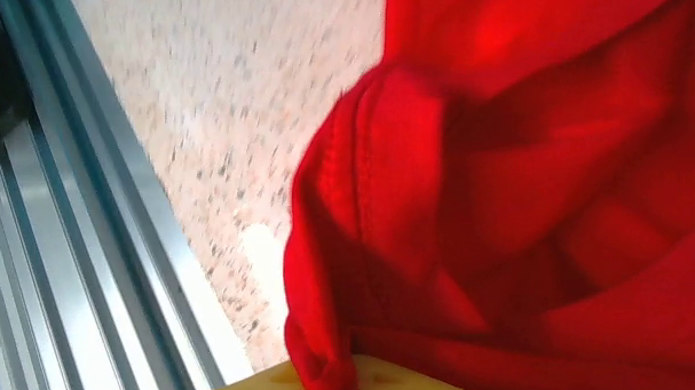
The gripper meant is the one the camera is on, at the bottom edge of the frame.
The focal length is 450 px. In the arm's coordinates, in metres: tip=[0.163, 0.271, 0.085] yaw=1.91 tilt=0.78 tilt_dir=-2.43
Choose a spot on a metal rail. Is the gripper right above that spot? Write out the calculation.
Metal rail: pixel (65, 229)
Spot straight below the gripper: (407, 355)
Error right in the image ≈ -0.185 m
Error up in the image ≈ 0.062 m
Image right, in the arm's axes = (cos(yaw), sin(yaw)) = (cos(1.91), sin(1.91)) = (-0.333, 0.943)
Image up, in the arm's axes = (-sin(yaw), cos(yaw)) = (-0.943, -0.333)
Move = error right × image right + error up × image up = -0.185 × (-0.333, 0.943) + 0.062 × (-0.943, -0.333) = (0.003, -0.195) m
Target = tip + move = (0.163, 0.271) + (0.003, -0.195) = (0.166, 0.076) m
Length of the move = √(0.003² + (-0.195)²) = 0.195 m
Lined up (within 0.02 m)? 0.195 ≥ 0.02, so no
